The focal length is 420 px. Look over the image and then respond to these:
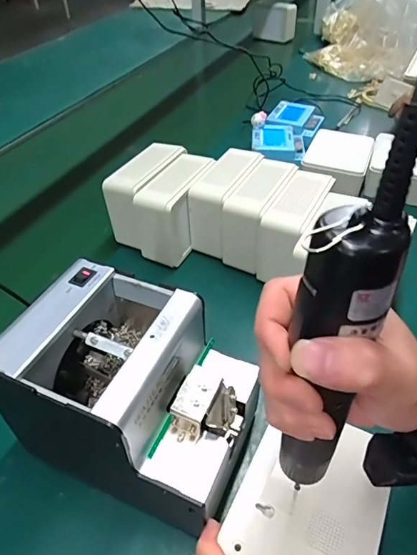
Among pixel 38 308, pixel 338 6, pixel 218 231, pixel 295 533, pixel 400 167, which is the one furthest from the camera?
pixel 338 6

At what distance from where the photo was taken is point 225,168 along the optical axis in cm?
56.0

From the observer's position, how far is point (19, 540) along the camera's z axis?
341mm

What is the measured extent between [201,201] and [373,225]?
38.4 centimetres

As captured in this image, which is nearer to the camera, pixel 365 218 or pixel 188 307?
pixel 365 218

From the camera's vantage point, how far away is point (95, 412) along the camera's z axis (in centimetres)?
26.2

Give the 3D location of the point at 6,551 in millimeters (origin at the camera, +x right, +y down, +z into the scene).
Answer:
(-164, 222, 336)

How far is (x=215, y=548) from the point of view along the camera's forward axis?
0.278 meters

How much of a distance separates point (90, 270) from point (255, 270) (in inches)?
9.84

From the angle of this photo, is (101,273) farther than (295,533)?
Yes

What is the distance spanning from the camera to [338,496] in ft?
1.000

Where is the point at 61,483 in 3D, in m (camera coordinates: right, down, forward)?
(-0.131, 0.183, 0.369)

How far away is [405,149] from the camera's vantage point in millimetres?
147

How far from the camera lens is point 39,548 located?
13.27 inches

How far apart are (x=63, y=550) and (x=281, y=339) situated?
0.906 feet

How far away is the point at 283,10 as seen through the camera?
1358mm

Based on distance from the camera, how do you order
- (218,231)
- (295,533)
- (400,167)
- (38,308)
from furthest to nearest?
(218,231) > (38,308) > (295,533) > (400,167)

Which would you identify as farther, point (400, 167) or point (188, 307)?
point (188, 307)

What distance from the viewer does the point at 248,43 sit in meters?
1.462

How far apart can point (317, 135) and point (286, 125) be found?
0.067 metres

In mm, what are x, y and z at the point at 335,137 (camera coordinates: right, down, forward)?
(231, -254, 758)

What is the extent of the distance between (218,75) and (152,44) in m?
0.270

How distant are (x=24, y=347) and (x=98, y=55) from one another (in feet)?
4.611
